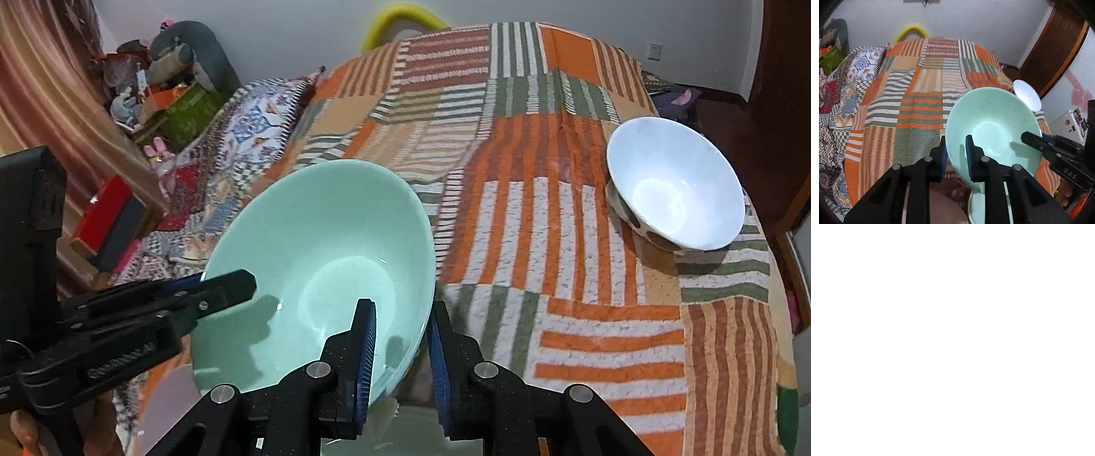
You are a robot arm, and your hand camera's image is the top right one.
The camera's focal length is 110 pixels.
Q1. what is distance of the striped patchwork bedspread at pixel (922, 107) to the camera
1) 0.118 m 2) 0.267 m 3) 0.178 m 4) 0.079 m
A1. 2)

Q2. Checking: how far is the pale green bowl at pixel (994, 124) from my camera right now?
1) 0.561 m 2) 0.165 m 3) 0.090 m 4) 0.305 m
A2. 2)

Q3. Looking at this photo, what's the depth of pixel (976, 174)?
1) 0.046 m 2) 0.022 m 3) 0.065 m 4) 0.032 m
A3. 3)

Q4. Say the depth of pixel (894, 63).
1) 0.401 m 2) 0.875 m 3) 0.184 m 4) 1.906 m
A4. 1)

